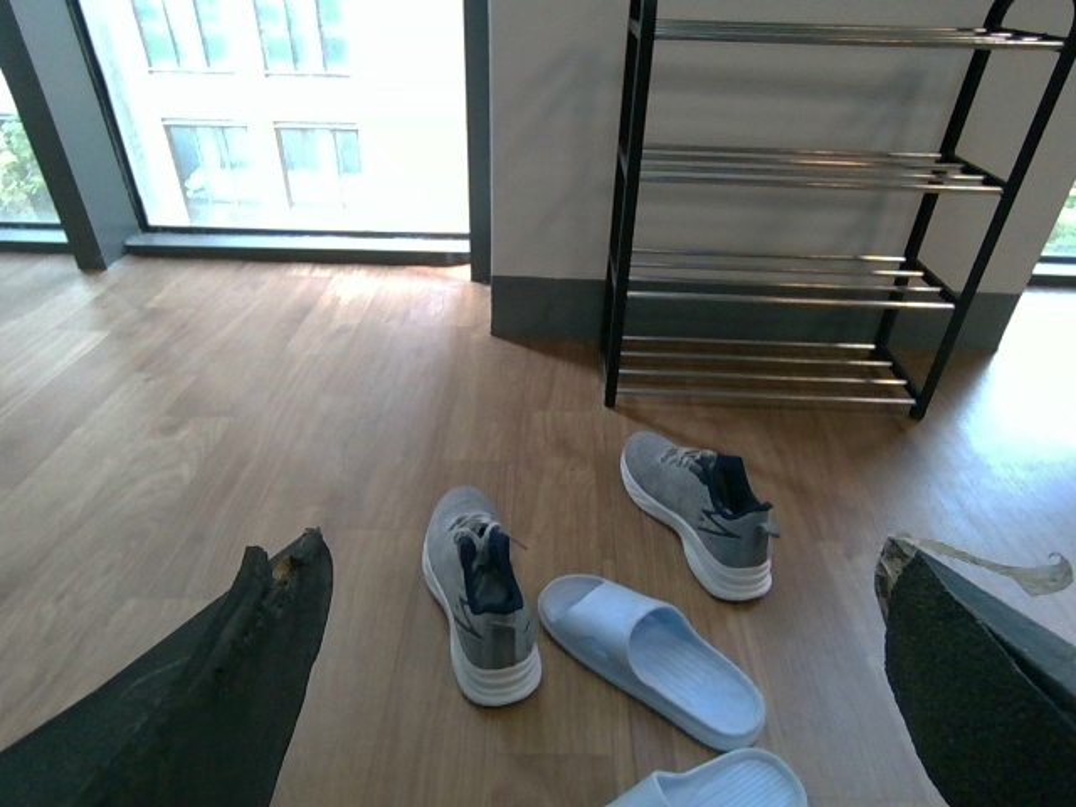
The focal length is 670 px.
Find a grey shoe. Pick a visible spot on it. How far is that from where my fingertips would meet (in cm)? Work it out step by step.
Where the fingertips would meet: pixel (595, 554), depth: about 10.2 cm
Grey shoe: pixel (693, 488), depth: about 75.4 cm
Ahead = object depth - fingertip depth = 75.4 - 10.2 = 65.2 cm
Right of the fingertips: about 16.7 cm
Down from the fingertips: about 6.4 cm
Straight-line distance = sqrt(ahead^2 + right^2 + down^2) = sqrt(65.2^2 + 16.7^2 + 6.4^2) = 67.6 cm
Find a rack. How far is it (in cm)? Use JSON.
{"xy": [876, 286], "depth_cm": 119.0}
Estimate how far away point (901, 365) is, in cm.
115.3
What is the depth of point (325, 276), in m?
1.47
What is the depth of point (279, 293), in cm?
139.2
